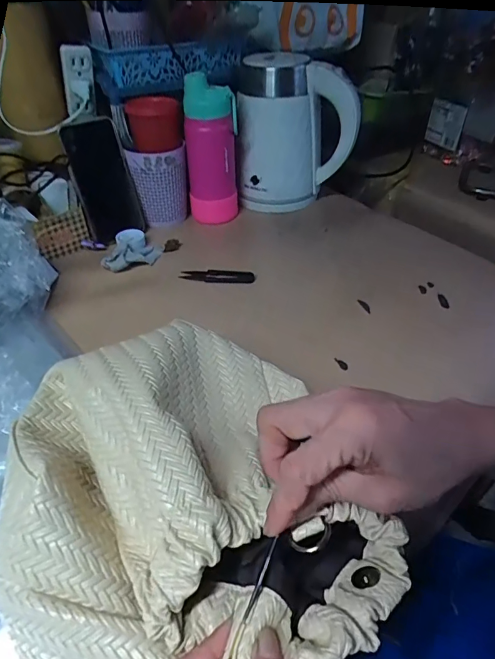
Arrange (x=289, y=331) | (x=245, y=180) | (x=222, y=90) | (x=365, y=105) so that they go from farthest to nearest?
(x=365, y=105), (x=245, y=180), (x=222, y=90), (x=289, y=331)

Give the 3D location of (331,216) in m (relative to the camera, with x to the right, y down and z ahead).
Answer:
(0.133, -0.179, 0.684)

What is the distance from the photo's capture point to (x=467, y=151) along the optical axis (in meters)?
0.944

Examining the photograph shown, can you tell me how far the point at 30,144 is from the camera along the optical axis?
666 mm

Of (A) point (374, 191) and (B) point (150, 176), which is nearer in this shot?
(B) point (150, 176)

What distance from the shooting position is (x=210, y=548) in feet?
0.749

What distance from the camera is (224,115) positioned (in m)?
0.614

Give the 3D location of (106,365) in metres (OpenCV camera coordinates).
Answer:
(-0.104, 0.026, 0.319)

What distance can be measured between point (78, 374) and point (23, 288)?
22.1cm

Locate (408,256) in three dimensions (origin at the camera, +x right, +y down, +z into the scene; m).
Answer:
(0.215, -0.098, 0.579)

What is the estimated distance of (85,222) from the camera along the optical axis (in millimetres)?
640

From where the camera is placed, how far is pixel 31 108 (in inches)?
25.38

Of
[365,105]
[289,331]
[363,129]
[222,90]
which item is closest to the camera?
[289,331]

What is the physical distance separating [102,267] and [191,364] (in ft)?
1.019

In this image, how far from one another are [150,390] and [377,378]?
0.311 m

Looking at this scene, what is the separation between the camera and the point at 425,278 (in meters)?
0.568

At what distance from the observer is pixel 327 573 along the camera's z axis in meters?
0.266

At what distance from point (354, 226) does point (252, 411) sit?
0.400 metres

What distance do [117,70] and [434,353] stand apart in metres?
0.596

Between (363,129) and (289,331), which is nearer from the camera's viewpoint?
(289,331)

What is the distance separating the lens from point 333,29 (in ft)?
2.561

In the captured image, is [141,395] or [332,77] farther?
[332,77]

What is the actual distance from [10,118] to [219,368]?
0.552 m
